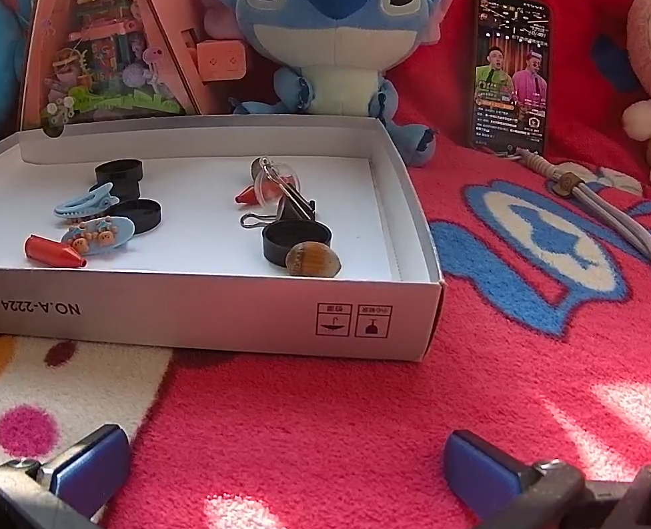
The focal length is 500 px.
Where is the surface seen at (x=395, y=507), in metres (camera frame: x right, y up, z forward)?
(0.021, -0.069, 0.129)

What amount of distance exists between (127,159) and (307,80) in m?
0.150

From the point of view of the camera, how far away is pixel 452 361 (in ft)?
0.602

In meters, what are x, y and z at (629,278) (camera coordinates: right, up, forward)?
(0.172, -0.004, 0.243)

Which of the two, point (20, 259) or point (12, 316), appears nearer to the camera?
point (12, 316)

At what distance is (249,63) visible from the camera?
1.214 feet

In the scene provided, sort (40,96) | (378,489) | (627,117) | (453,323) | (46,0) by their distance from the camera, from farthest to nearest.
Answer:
(627,117) → (40,96) → (46,0) → (453,323) → (378,489)

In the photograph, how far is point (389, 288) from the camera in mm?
165

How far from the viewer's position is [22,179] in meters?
0.327

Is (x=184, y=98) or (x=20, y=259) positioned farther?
(x=184, y=98)

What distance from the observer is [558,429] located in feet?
0.507

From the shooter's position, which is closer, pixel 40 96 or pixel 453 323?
pixel 453 323

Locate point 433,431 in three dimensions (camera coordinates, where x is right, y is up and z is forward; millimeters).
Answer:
(36, -54, 154)

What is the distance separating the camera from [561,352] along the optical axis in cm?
18.9

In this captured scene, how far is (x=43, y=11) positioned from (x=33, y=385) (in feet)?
1.016

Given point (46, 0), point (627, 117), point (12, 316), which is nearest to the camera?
point (12, 316)

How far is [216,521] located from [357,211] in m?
0.198

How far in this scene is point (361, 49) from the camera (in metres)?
0.336

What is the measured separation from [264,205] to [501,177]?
0.191 meters

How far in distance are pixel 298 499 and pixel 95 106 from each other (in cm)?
34.5

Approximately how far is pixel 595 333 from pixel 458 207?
12.7 cm

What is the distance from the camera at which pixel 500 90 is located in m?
0.420

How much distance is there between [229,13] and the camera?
1.211ft
